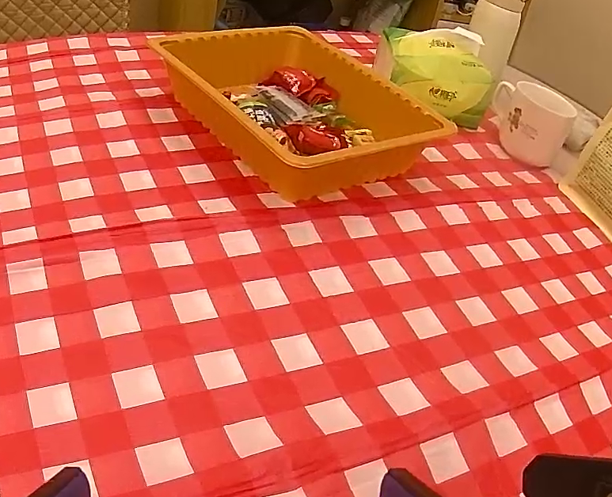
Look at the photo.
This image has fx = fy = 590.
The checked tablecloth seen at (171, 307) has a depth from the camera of 15.9 in.
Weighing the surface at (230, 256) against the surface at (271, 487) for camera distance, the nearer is the surface at (271, 487).
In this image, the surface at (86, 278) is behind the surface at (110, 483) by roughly 4.4 in.
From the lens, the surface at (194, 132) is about 23.2 in away.
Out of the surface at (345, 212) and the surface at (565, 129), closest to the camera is the surface at (345, 212).
